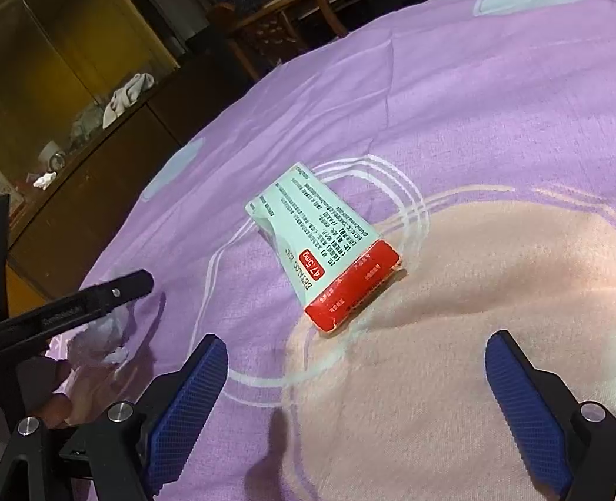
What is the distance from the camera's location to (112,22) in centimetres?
114.4

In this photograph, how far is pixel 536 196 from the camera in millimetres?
128

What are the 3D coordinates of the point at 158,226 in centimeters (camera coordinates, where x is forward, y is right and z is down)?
(39.6, -17.4, -2.7)

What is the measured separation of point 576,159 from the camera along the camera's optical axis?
0.410ft

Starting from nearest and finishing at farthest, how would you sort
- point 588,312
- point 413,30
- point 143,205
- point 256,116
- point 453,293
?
1. point 588,312
2. point 453,293
3. point 413,30
4. point 256,116
5. point 143,205

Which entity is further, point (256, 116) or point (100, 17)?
point (100, 17)

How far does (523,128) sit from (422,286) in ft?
0.34

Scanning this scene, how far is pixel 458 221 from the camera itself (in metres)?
0.15

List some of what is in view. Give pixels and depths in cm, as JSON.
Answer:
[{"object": "small carton", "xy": [326, 258], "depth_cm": 15.2}]

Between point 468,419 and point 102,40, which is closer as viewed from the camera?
point 468,419

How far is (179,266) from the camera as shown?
289mm

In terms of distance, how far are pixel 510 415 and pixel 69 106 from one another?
1615 millimetres

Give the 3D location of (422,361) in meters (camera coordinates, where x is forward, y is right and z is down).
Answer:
(0.117, 0.039, 0.039)

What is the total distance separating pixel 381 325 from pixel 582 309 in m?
0.08

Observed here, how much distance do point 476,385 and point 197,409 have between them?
8.4cm

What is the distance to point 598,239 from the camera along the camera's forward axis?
0.325 feet

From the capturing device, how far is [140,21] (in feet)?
3.87

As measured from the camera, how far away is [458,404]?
99 millimetres
